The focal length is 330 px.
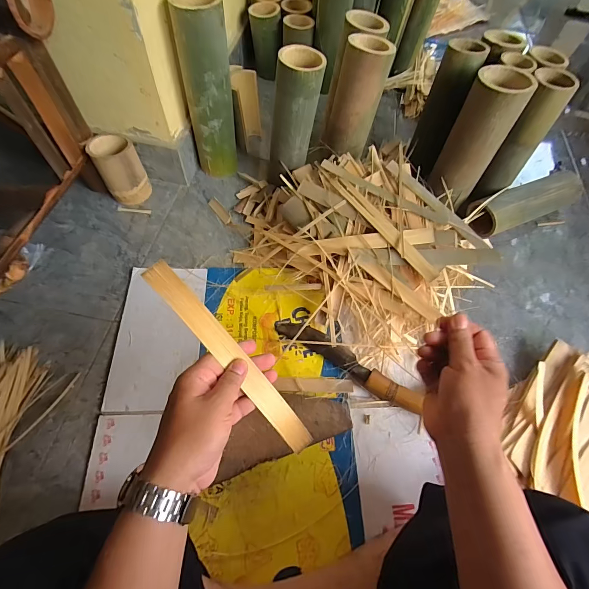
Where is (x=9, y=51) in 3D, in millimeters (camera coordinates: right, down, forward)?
(-418, -356, 487)

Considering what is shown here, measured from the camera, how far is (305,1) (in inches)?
37.49

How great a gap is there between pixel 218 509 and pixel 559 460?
519 mm

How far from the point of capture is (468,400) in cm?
30.7

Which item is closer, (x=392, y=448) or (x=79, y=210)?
(x=392, y=448)

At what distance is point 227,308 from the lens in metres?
0.63

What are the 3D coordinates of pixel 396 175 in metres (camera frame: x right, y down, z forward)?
(0.206, -0.241, 0.675)

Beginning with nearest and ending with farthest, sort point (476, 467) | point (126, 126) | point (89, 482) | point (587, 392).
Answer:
point (476, 467)
point (89, 482)
point (587, 392)
point (126, 126)

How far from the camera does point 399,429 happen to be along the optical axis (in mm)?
542

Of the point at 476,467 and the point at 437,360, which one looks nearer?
the point at 476,467

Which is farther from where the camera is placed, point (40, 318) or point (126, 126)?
point (126, 126)

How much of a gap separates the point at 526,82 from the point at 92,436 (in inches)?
37.46

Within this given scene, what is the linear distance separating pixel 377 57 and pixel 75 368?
759mm

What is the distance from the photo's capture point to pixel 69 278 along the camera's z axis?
647 mm

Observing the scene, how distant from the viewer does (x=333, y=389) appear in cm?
56.4

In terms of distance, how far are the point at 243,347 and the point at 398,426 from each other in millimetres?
328

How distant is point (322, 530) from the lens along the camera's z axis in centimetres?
47.5

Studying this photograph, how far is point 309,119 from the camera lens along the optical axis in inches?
25.64

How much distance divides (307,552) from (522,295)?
0.63m

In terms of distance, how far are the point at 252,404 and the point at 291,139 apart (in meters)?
0.54

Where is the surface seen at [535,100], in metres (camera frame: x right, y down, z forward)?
(0.444, -0.357, 0.613)

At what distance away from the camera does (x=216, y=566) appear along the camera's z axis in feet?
1.47

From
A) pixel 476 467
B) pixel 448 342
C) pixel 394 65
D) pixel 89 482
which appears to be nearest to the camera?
pixel 476 467
